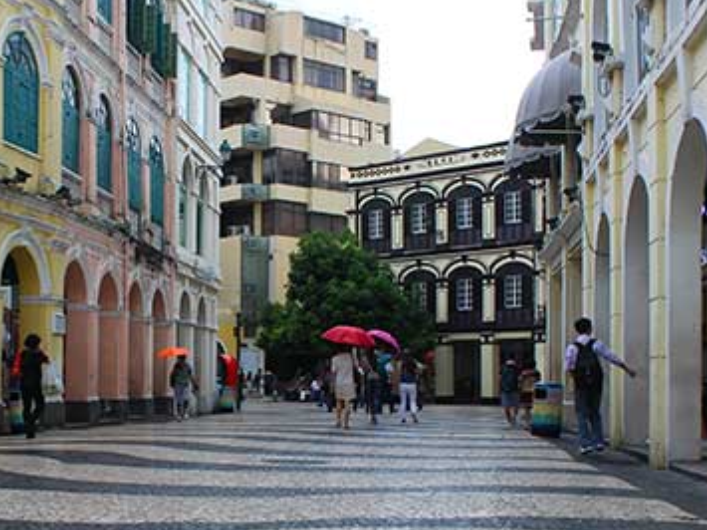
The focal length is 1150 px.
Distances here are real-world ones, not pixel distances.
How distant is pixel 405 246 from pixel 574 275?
35.8 meters

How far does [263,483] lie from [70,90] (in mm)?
16375

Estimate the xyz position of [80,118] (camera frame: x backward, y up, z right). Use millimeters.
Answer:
(-25333, 3263, -6056)

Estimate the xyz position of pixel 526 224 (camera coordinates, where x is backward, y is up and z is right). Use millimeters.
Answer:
(-58082, 1940, 8399)

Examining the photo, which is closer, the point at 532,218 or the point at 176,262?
the point at 176,262

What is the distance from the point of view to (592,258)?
20596 mm

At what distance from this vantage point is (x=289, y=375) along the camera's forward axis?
191ft

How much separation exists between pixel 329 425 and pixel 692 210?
43.5 feet

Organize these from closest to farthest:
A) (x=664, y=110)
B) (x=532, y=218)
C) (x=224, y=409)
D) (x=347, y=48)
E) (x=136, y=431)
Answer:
(x=664, y=110) → (x=136, y=431) → (x=224, y=409) → (x=532, y=218) → (x=347, y=48)

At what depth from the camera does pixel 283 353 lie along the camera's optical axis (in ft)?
175

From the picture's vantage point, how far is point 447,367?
6036cm

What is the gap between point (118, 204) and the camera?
1096 inches

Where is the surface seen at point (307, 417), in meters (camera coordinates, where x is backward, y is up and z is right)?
(-31.12, -4.14, -1.24)

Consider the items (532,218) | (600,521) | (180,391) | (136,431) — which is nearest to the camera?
(600,521)

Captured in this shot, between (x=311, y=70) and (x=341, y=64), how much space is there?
2256mm

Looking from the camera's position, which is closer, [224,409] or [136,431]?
[136,431]

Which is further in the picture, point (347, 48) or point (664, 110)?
point (347, 48)

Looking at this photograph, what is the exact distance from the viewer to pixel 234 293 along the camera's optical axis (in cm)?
6211

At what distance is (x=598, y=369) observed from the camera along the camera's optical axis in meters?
14.9

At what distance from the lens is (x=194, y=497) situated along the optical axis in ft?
29.3

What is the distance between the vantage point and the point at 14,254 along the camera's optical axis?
73.4 feet

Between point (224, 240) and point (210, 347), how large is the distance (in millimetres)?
26990

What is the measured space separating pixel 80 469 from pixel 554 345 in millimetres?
18596
